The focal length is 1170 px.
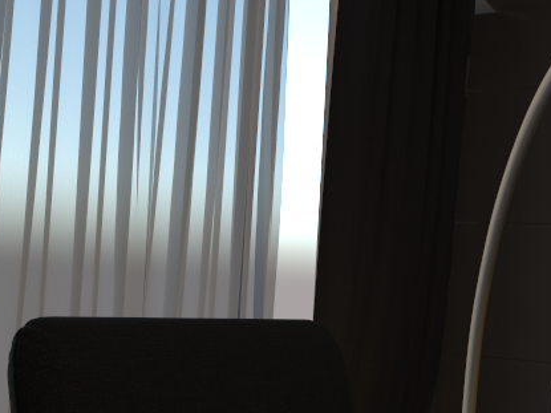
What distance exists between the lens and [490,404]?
5.92m

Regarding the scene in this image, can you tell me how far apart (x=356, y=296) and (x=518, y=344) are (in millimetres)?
1401

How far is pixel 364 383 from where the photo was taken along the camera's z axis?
5.05m

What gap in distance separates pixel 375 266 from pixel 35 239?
209cm

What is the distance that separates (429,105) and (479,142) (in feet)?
2.57

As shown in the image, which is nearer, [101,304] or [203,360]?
[203,360]

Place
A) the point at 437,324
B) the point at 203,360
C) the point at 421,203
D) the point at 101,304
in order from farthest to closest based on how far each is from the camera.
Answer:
1. the point at 437,324
2. the point at 421,203
3. the point at 101,304
4. the point at 203,360

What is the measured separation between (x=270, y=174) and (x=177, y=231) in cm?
79

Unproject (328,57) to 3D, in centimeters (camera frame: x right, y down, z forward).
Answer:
(20, -55, 434)

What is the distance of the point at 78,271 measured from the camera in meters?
3.43

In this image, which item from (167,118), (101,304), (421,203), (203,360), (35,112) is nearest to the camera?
(203,360)

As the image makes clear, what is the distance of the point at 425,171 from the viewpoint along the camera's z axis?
5.43 m

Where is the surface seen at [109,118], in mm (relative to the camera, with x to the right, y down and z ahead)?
(-510, -269, 3672)

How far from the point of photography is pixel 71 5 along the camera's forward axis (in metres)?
3.47

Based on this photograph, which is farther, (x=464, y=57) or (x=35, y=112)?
(x=464, y=57)

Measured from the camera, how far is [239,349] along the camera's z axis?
2.51 feet

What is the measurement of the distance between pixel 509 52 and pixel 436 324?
1.47 m

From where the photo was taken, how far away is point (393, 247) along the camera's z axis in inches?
200

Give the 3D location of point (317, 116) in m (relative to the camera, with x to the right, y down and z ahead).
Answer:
(0.20, -0.42, 5.47)

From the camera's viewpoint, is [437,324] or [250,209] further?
[437,324]

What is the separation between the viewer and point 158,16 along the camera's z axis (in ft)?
12.7

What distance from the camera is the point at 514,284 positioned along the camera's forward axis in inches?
232

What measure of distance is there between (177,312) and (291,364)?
10.4 ft
